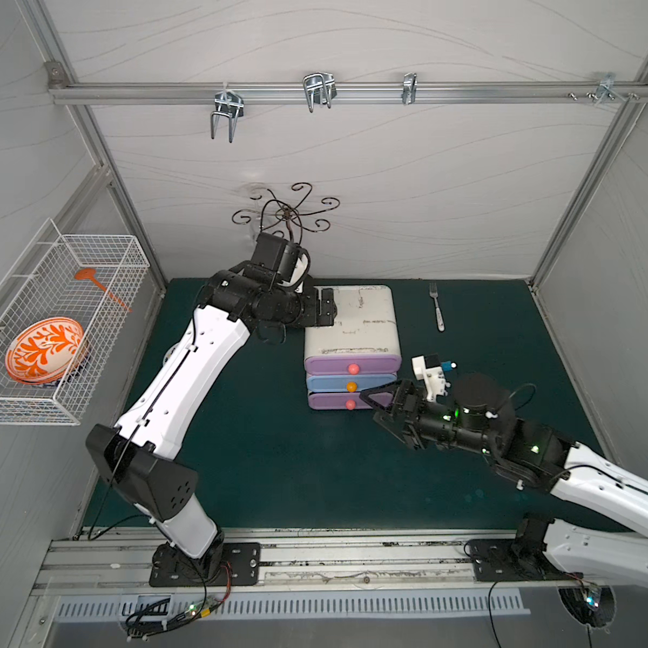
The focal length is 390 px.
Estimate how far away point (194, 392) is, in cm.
45.6
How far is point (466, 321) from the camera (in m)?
1.138
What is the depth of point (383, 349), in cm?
79.7
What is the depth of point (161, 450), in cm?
42.8
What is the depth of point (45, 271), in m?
0.718
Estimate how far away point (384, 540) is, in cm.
78.2
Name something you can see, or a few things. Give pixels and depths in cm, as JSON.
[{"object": "silver fork", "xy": [432, 287], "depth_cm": 121.8}]
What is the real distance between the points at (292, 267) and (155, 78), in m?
0.568
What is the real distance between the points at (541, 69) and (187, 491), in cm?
100.3
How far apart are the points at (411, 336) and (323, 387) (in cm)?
22.5
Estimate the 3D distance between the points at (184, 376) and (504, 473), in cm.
42.4
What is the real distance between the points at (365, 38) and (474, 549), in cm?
101.5
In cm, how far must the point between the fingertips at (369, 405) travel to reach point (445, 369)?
14.2
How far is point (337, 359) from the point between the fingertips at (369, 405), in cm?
14.8
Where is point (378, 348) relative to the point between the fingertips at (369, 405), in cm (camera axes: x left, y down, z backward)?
-2.9, -8.7, -12.2
